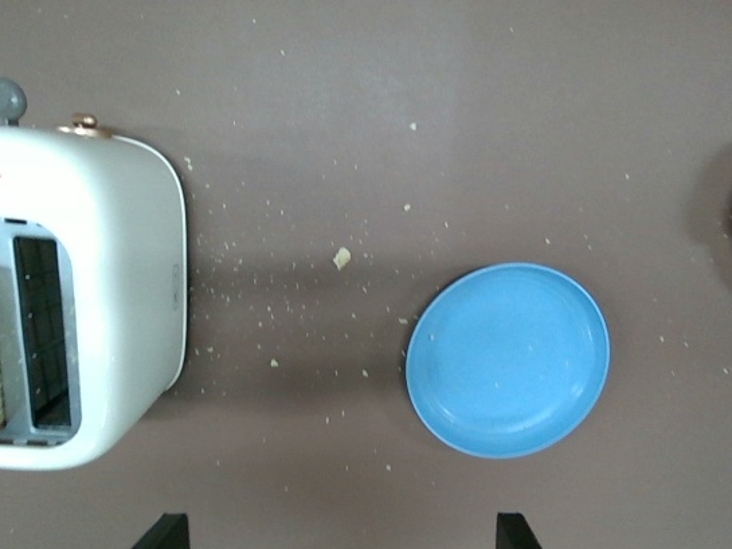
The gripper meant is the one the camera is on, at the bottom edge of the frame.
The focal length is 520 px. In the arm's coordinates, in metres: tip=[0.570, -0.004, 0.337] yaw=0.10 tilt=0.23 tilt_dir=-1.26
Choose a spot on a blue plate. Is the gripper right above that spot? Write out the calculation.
Blue plate: at (509, 349)
Where the gripper would land: (347, 281)
Gap right in the image ≈ 0.156 m
Gap up in the image ≈ -0.073 m
Image right, in the arm's axes = (cos(yaw), sin(yaw)) = (cos(0.10), sin(0.10)) = (0.995, 0.100)
Image up, in the arm's axes = (-sin(yaw), cos(yaw)) = (-0.100, 0.995)
Move = gap right * image right + gap up * image up = 0.156 * (0.995, 0.100) + (-0.073) * (-0.100, 0.995) = (0.163, -0.057) m
Goal = tip + move = (0.570, -0.004) + (0.163, -0.057) = (0.733, -0.061) m
Distance to move = sqrt(0.163^2 + (-0.057)^2) = 0.173 m
Lined up (within 0.02 m)? 0.173 >= 0.02, so no
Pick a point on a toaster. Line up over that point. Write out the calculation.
Toaster: at (73, 207)
Where the gripper would land: (347, 281)
Gap right in the image ≈ -0.158 m
Gap up in the image ≈ 0.087 m
Image right, in the arm's axes = (cos(yaw), sin(yaw)) = (cos(0.10), sin(0.10)) = (0.995, 0.100)
Image up, in the arm's axes = (-sin(yaw), cos(yaw)) = (-0.100, 0.995)
Move = gap right * image right + gap up * image up = -0.158 * (0.995, 0.100) + 0.087 * (-0.100, 0.995) = (-0.166, 0.071) m
Goal = tip + move = (0.570, -0.004) + (-0.166, 0.071) = (0.404, 0.067) m
Distance to move = sqrt((-0.166)^2 + 0.071^2) = 0.181 m
Lined up already (within 0.02 m)? 0.181 >= 0.02, so no
